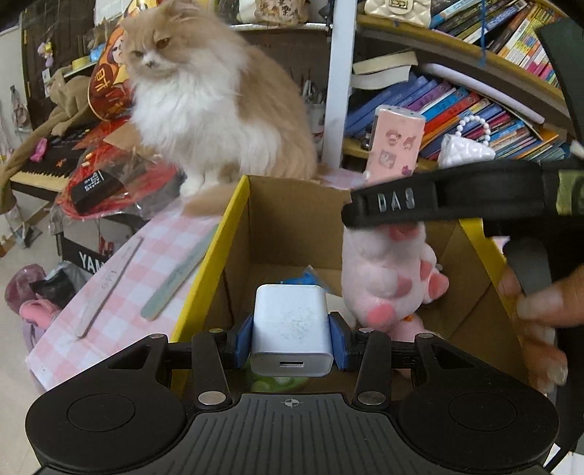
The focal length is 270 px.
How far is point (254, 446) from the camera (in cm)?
4.5
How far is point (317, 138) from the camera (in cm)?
55.7
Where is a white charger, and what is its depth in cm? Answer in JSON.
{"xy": [291, 329], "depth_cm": 13.2}
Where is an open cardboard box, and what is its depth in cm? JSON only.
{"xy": [292, 219], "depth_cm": 28.1}
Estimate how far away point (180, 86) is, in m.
0.281
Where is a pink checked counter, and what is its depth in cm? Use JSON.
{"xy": [120, 292], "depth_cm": 28.0}
